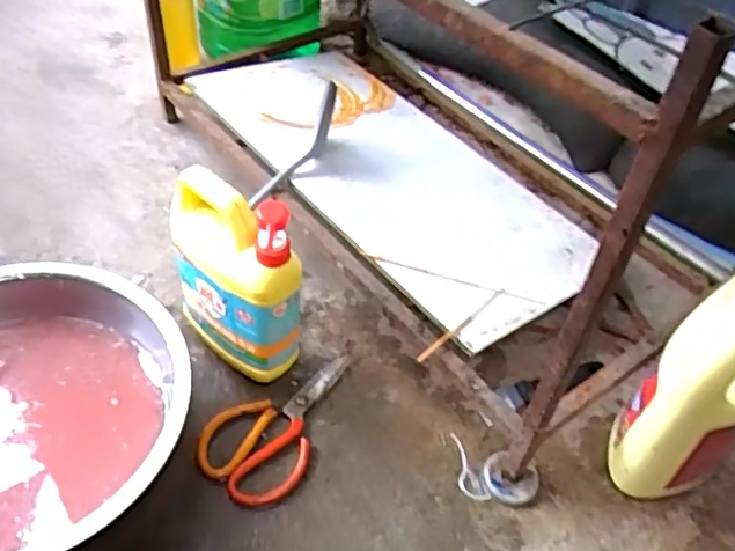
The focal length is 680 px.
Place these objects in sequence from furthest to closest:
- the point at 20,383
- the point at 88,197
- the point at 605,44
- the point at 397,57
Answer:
1. the point at 397,57
2. the point at 605,44
3. the point at 88,197
4. the point at 20,383

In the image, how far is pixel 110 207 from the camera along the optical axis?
0.91 metres

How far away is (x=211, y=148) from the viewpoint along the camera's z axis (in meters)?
0.96

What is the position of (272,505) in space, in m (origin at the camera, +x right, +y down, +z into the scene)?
(-0.093, 0.225, 0.660)

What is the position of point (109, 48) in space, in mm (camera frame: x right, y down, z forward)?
(-463, -408, 1197)

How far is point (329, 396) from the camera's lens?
2.459ft

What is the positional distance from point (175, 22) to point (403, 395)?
67.5 centimetres

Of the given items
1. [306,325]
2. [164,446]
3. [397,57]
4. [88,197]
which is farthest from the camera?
[397,57]

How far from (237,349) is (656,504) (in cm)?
46.0

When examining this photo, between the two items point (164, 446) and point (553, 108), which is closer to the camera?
point (164, 446)

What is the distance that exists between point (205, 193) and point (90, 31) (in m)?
0.83

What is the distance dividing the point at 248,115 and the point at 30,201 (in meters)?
0.32

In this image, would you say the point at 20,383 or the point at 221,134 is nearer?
the point at 20,383

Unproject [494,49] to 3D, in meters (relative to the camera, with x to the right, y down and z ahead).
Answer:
(0.086, -0.153, 0.458)

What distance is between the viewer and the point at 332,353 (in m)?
0.79

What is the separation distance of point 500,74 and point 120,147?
2.034ft

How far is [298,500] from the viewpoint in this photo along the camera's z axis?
667mm

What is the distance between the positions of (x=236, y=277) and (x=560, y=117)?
0.68 m

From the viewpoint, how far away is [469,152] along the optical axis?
3.346 feet

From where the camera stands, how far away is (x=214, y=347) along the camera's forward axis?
2.470 feet

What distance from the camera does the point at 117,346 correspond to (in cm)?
72.3

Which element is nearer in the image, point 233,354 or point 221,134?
point 233,354

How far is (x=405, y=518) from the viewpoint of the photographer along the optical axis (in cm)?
66.4
